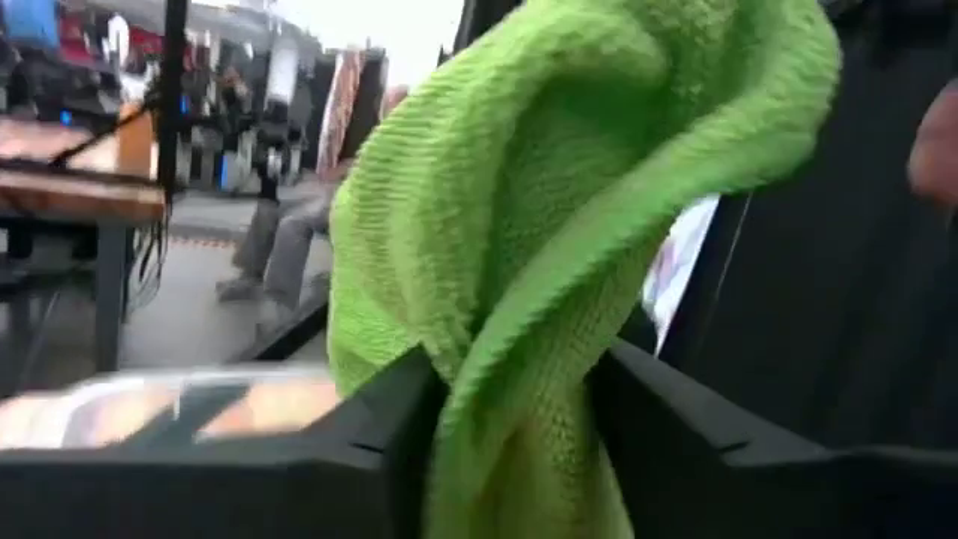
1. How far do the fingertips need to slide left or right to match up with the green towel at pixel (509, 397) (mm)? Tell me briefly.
Close to 5 mm left.
